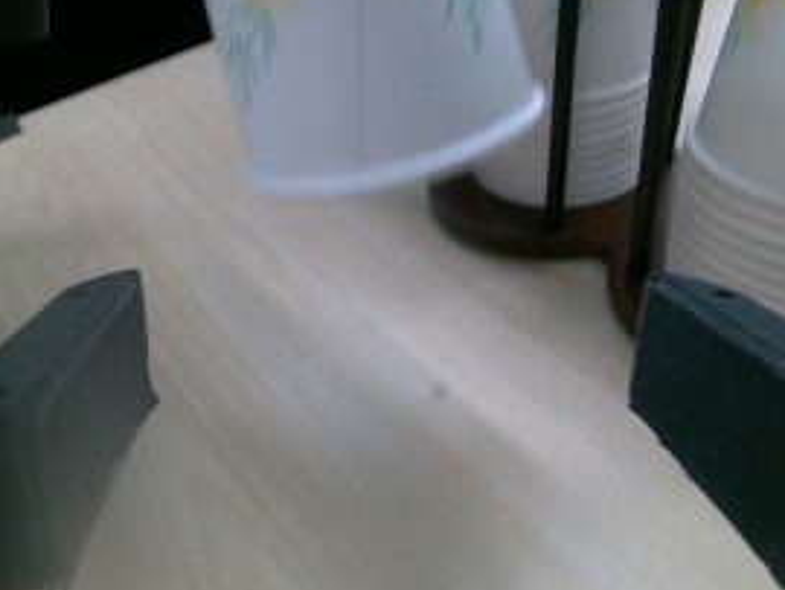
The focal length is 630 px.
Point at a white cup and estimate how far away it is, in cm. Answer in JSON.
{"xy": [359, 1], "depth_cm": 11.2}
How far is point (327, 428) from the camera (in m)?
0.201
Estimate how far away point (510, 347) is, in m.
0.214
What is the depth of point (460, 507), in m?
0.173
